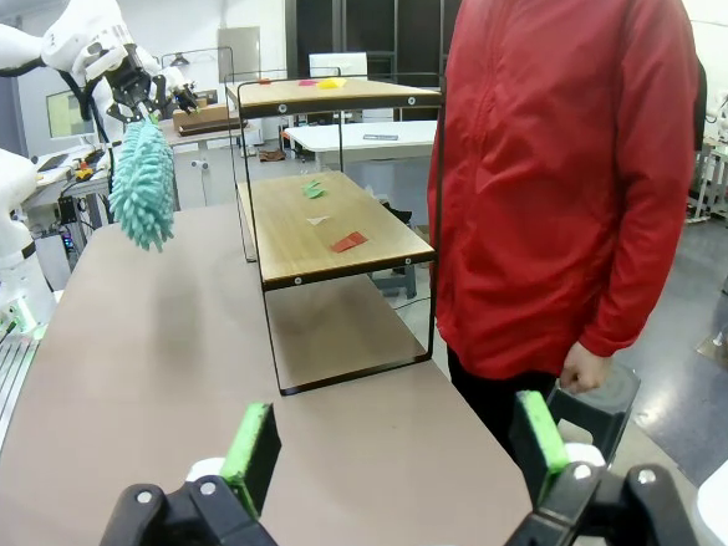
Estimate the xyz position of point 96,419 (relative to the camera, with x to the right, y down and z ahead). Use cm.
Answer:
(-34.5, 18.6, 48.4)

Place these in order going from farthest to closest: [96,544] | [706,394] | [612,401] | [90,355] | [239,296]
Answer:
[706,394], [612,401], [239,296], [90,355], [96,544]

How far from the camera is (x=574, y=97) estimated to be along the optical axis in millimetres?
450

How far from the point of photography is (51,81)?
471.6 cm

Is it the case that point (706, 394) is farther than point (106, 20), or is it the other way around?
point (706, 394)

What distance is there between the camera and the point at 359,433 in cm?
48.1

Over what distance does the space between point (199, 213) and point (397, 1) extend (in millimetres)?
6872

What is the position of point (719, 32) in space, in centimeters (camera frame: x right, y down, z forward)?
(435.7, -300.4, 366.6)

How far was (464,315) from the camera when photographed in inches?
25.69

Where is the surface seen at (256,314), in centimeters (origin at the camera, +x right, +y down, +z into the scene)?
(-17.2, 6.6, 70.7)

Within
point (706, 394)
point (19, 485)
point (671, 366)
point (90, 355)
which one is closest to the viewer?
point (19, 485)

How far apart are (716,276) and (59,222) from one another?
13.556 feet

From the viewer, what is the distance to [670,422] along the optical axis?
131.1cm

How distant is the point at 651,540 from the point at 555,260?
50.7 centimetres

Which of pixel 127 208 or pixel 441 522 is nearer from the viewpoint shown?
pixel 441 522

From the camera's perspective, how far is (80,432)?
0.462m

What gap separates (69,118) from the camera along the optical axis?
2.549m

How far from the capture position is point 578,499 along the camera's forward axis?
8.1 cm

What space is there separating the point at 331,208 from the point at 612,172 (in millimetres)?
393

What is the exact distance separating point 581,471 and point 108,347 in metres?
0.699

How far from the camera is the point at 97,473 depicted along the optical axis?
1.344ft

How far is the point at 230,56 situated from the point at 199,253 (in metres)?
5.947

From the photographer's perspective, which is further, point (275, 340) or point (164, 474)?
point (275, 340)
